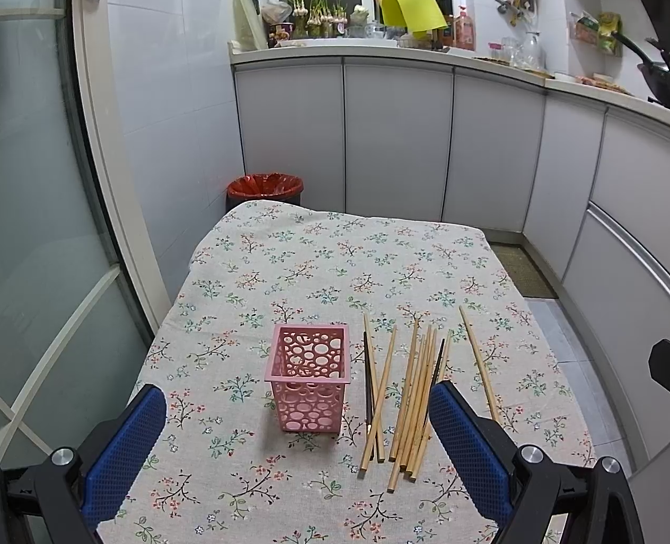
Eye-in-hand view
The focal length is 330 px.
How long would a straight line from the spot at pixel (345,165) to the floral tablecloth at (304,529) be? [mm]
About 1172 millimetres.
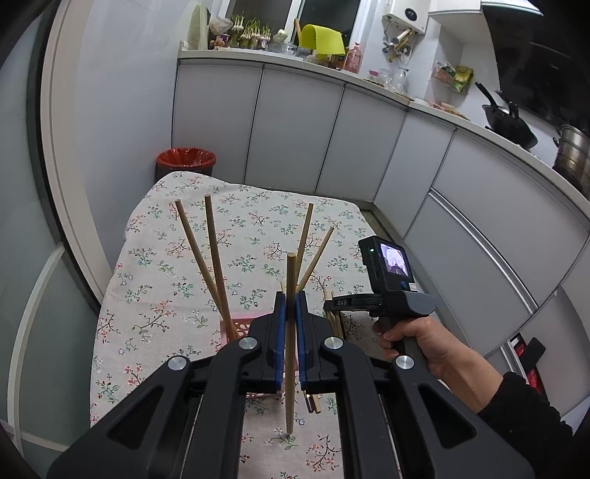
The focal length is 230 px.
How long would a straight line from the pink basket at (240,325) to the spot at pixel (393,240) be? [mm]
About 1196 millimetres.
